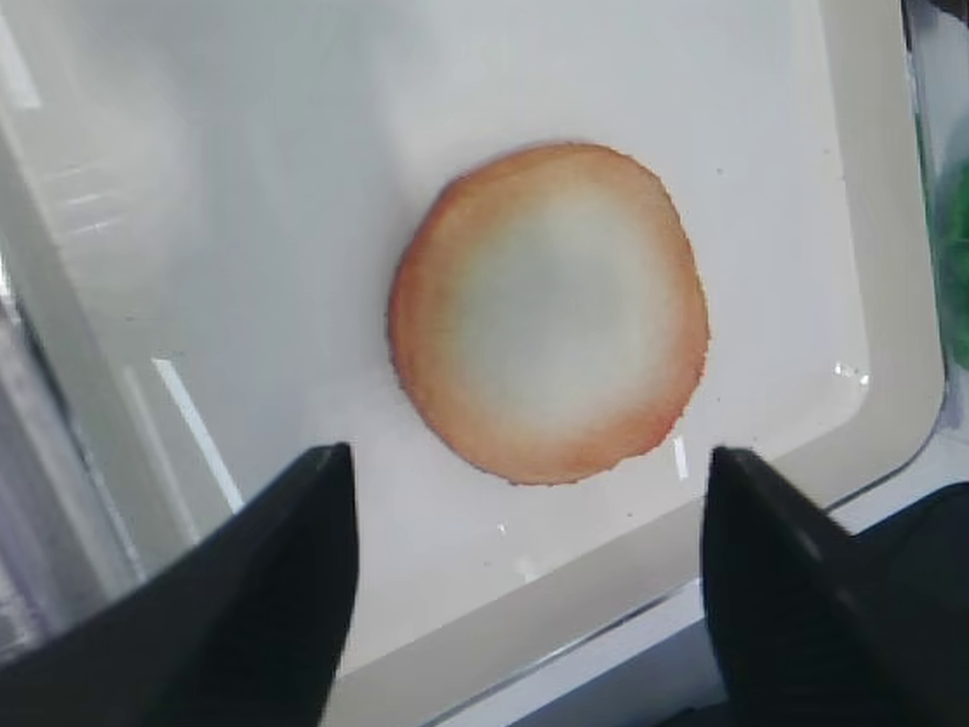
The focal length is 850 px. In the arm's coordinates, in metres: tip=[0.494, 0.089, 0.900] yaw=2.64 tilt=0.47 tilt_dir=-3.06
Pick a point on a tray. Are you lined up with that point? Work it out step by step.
Tray: at (237, 94)
Where the gripper would land: (357, 340)
Offset right in the image ≈ -0.028 m
Offset up in the image ≈ 0.062 m
Image right, in the arm's axes = (cos(yaw), sin(yaw)) = (cos(2.64), sin(2.64)) = (-0.877, 0.481)
Image up, in the arm's axes = (-sin(yaw), cos(yaw)) = (-0.481, -0.877)
Move = offset right · image right + offset up · image up = -0.028 · (-0.877, 0.481) + 0.062 · (-0.481, -0.877) = (-0.005, -0.068) m
Target = tip + move = (0.494, 0.089) + (-0.005, -0.068) = (0.489, 0.021) m
Length of the move = √((-0.005)² + (-0.068)²) = 0.068 m
Lined up (within 0.02 m)? 0.068 ≥ 0.02, so no
